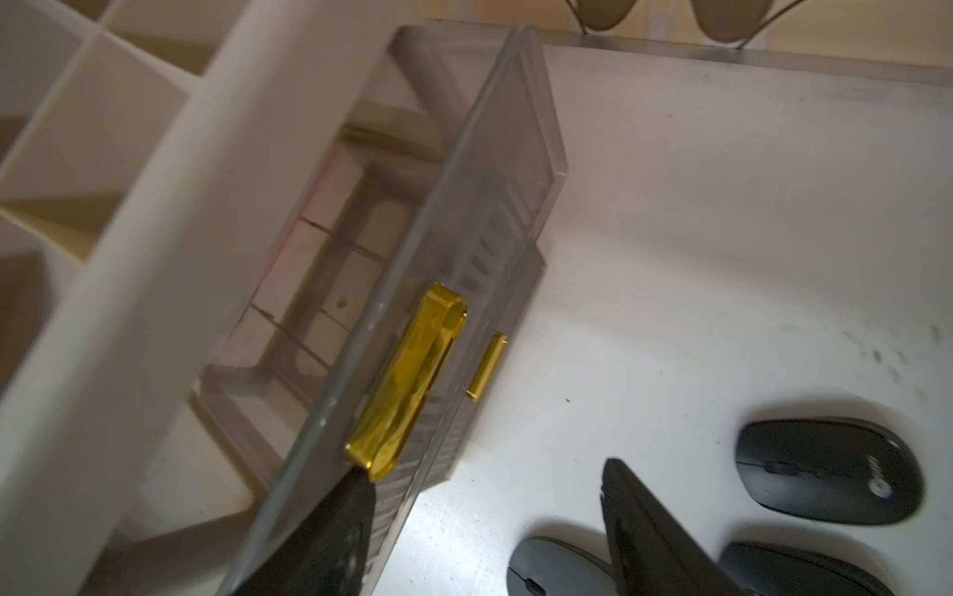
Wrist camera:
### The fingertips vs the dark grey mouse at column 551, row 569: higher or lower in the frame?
higher

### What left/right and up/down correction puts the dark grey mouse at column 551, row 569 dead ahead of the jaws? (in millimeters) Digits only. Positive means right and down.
49, 187

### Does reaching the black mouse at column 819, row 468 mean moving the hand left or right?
right

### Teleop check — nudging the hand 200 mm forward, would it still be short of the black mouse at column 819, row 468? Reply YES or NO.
NO

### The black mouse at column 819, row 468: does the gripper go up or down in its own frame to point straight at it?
down

